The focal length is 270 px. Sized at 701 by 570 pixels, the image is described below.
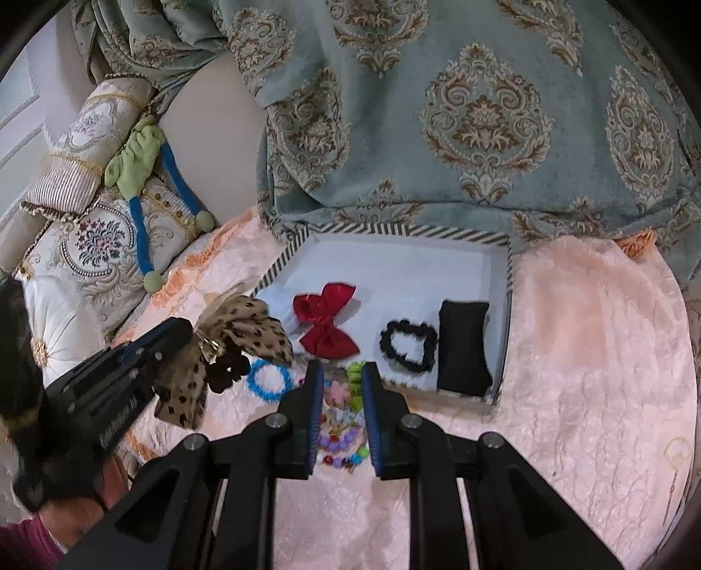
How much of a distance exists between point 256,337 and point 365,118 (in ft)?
1.231

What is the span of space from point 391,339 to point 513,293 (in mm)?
162

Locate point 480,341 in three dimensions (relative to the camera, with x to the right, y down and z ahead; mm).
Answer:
(132, 39, 223)

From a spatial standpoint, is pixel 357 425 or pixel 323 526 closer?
pixel 323 526

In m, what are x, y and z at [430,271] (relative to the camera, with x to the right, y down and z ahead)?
(0.121, -0.037, 0.339)

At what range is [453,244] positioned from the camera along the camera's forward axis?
344 millimetres

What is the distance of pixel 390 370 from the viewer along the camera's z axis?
0.882 ft

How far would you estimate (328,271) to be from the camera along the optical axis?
40.2 centimetres

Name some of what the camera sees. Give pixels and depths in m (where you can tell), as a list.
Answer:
- teal patterned curtain [438,109]: 0.311 m
- black scrunchie [407,347]: 0.280 m
- black pouch [465,350]: 0.222 m
- pink blanket [591,350]
- red bow [325,324]: 0.313 m
- blue bead bracelet [268,379]

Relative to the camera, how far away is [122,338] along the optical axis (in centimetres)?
50.8

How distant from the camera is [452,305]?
0.854ft

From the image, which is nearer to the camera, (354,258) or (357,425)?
(357,425)

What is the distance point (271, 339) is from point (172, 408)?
102mm

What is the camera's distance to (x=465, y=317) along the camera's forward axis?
0.800 ft

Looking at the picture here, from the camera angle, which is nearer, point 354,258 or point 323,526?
point 323,526

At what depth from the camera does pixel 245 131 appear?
53.2 cm

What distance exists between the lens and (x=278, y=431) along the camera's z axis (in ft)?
0.241

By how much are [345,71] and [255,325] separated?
406mm
